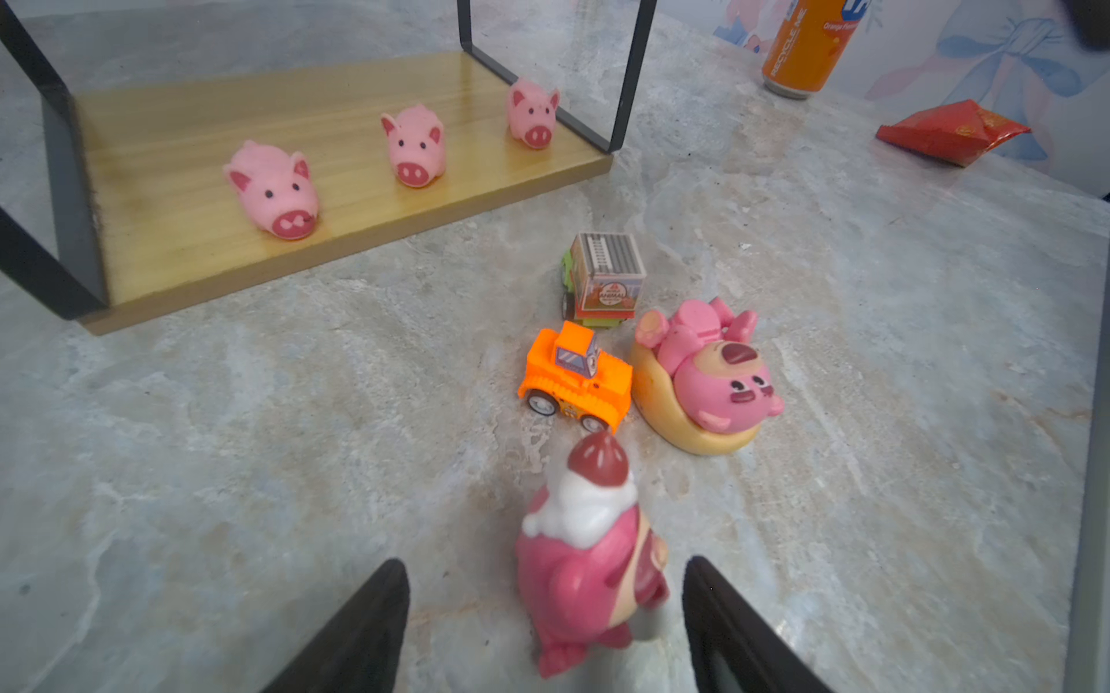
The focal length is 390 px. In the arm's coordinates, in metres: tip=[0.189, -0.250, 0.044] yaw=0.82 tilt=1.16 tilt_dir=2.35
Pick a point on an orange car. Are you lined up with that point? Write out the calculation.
Orange car: pixel (580, 381)
Spot straight below the gripper: (543, 578)
Gap right in the image ≈ 0.016 m
Gap up in the image ≈ 0.067 m
Image right, in the arm's axes = (cos(yaw), sin(yaw)) = (cos(0.82), sin(0.82)) = (0.682, 0.731)
Image up, in the arm's axes = (-sin(yaw), cos(yaw)) = (-0.731, 0.682)
Move = gap right × image right + gap up × image up = 0.016 × (0.682, 0.731) + 0.067 × (-0.731, 0.682) = (-0.038, 0.057) m
Target = tip + move = (0.189, -0.250) + (-0.038, 0.057) = (0.151, -0.193) m
Length of the move = √((-0.038)² + 0.057²) = 0.069 m
Lined up (within 0.02 m)? 0.069 ≥ 0.02, so no
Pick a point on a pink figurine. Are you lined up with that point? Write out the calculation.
Pink figurine: pixel (279, 200)
Spot straight below the gripper: (543, 578)
Gap right in the image ≈ -0.118 m
Gap up in the image ≈ 0.141 m
Image right, in the arm's axes = (cos(yaw), sin(yaw)) = (cos(0.82), sin(0.82)) = (0.682, 0.731)
Image up, in the arm's axes = (-sin(yaw), cos(yaw)) = (-0.731, 0.682)
Move = gap right × image right + gap up × image up = -0.118 × (0.682, 0.731) + 0.141 × (-0.731, 0.682) = (-0.184, 0.010) m
Target = tip + move = (0.189, -0.250) + (-0.184, 0.010) = (0.005, -0.240) m
Length of the move = √((-0.184)² + 0.010²) = 0.184 m
Lined up (within 0.02 m)? 0.184 ≥ 0.02, so no
